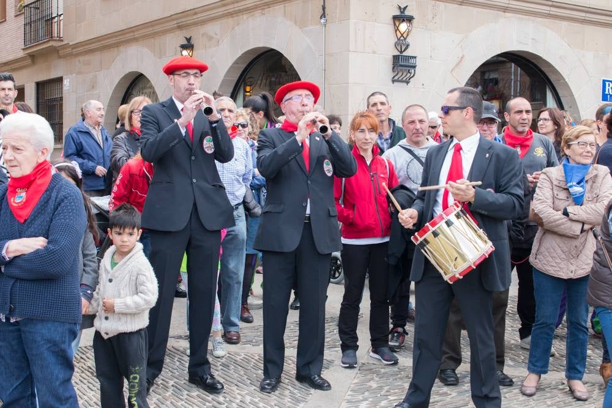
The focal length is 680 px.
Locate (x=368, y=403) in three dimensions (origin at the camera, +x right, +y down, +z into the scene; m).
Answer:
(0.43, 1.40, 4.79)

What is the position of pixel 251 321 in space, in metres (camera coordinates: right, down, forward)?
(-0.55, 1.18, 6.86)

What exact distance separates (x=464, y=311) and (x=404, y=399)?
73 cm

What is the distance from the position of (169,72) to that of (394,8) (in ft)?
19.9

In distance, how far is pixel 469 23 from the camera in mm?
11156

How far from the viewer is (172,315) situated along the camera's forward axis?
7.02 m

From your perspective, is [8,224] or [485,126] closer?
[8,224]

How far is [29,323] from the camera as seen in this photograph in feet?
11.3

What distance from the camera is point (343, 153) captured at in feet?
16.5

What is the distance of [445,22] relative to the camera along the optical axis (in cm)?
1082

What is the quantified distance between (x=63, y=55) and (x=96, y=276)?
14.7m

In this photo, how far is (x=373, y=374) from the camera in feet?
17.7

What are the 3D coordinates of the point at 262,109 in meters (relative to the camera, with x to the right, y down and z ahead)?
(-0.50, -1.09, 7.88)

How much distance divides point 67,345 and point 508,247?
275cm

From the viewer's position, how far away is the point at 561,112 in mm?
7801

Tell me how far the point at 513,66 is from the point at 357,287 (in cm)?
859

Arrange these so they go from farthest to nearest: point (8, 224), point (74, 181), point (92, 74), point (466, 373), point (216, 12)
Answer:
1. point (92, 74)
2. point (216, 12)
3. point (466, 373)
4. point (74, 181)
5. point (8, 224)

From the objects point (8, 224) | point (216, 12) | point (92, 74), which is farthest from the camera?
point (92, 74)

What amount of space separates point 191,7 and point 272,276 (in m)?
9.10

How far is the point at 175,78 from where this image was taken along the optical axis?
16.3ft

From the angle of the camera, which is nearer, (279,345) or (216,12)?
(279,345)

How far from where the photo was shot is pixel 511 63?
12.7 metres

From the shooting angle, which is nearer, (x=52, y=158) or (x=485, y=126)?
(x=485, y=126)
